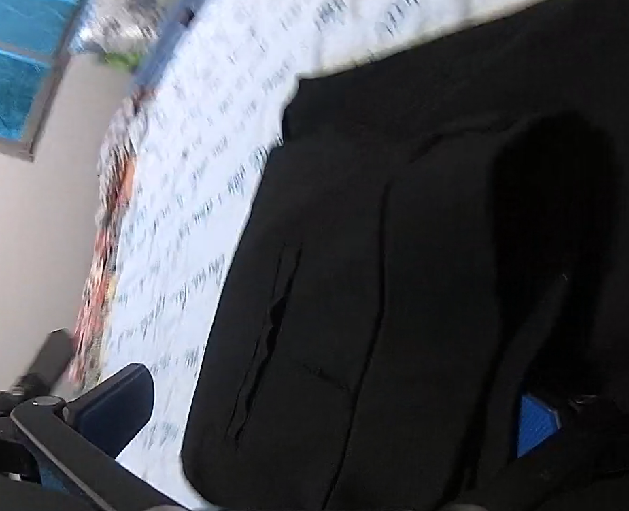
The distance between the camera and the spot at pixel [162, 105] comes out to 86.9 centimetres.
Relative to the camera, the spot at pixel [443, 79] sits at a depth of 18.3 centimetres.
From the viewpoint of this photo, the spot at pixel [180, 375] is 40.3 centimetres away.
Measured from the camera, the spot at pixel [118, 150] is 136.4 centimetres away.
